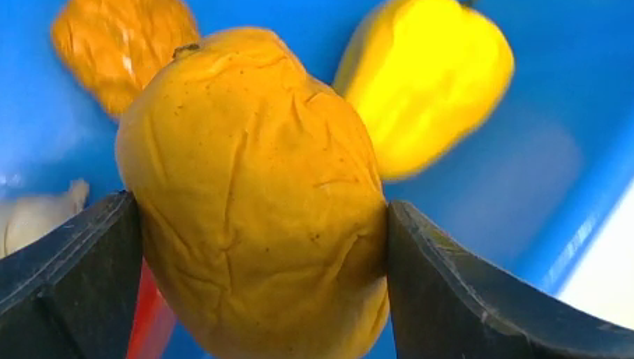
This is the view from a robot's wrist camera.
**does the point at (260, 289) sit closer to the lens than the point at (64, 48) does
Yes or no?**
yes

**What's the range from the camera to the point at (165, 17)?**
0.26 m from the camera.

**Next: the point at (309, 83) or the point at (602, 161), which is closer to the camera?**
The point at (309, 83) is the nearer one.

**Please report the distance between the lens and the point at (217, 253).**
Maybe 0.13 m.

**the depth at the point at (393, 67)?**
Roughly 0.27 m.

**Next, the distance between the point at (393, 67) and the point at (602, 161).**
It comes to 0.09 m.

